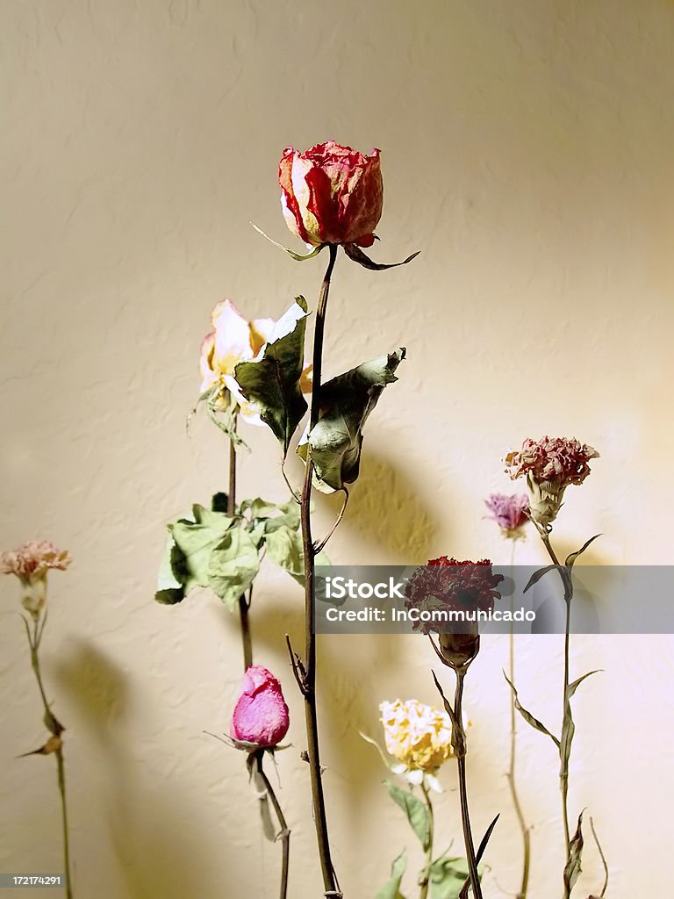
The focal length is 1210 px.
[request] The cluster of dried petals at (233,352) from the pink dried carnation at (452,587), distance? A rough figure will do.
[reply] Approximately 0.17 m
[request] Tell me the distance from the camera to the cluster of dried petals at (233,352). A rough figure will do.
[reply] Approximately 0.61 m
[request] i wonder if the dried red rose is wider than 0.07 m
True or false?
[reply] False
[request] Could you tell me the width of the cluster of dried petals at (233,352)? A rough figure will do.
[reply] Approximately 0.06 m
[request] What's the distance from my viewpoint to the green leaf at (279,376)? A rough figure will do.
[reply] Approximately 0.51 m
